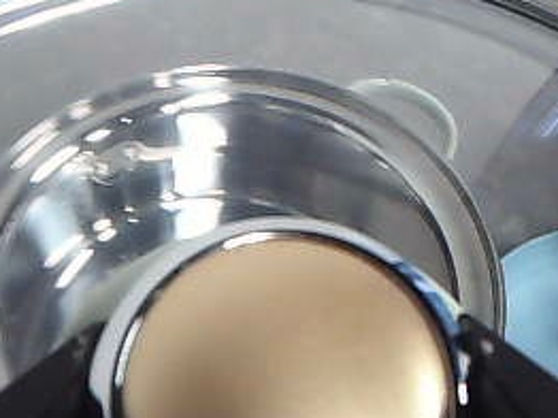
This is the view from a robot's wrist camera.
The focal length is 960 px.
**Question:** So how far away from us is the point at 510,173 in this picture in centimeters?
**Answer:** The point at 510,173 is at a depth of 61.3 centimeters.

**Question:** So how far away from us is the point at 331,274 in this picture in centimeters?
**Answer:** The point at 331,274 is at a depth of 11.1 centimeters.

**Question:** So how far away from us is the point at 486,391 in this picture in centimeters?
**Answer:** The point at 486,391 is at a depth of 11.4 centimeters.

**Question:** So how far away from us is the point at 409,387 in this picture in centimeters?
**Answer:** The point at 409,387 is at a depth of 10.6 centimeters.

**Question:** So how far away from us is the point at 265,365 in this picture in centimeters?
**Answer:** The point at 265,365 is at a depth of 10.6 centimeters.

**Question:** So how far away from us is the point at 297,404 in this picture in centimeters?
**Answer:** The point at 297,404 is at a depth of 10.4 centimeters.

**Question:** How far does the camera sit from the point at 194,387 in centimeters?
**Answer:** The camera's distance to the point at 194,387 comes out to 10.5 centimeters.

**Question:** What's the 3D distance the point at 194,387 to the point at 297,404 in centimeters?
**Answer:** Measured point to point, the point at 194,387 and the point at 297,404 are 1.1 centimeters apart.

